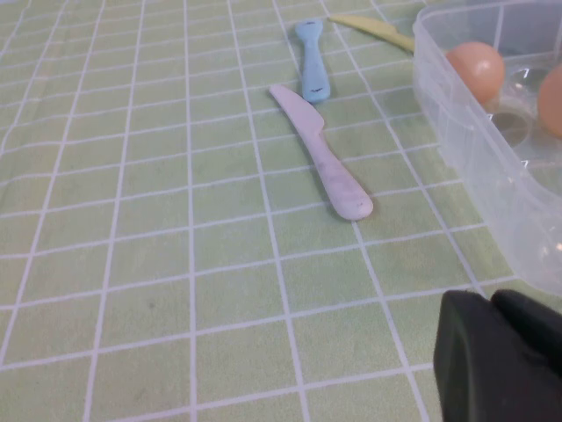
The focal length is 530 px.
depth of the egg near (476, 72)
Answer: approximately 13.7 inches
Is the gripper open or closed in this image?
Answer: It cannot be determined, as only a dark part is visible at the lower right edge.
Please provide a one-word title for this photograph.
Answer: Tabletop
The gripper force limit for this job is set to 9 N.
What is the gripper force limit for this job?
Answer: It is 9 N.
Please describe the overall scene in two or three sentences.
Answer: The photograph shows a pale green surface marked with a grid of light lines. A pinkish-purple utensil-like object, a blue one and a yellowish one lie towards the top, beside a translucent container holding rounded orange-brown objects. A dark object is partly visible in the lower right corner.
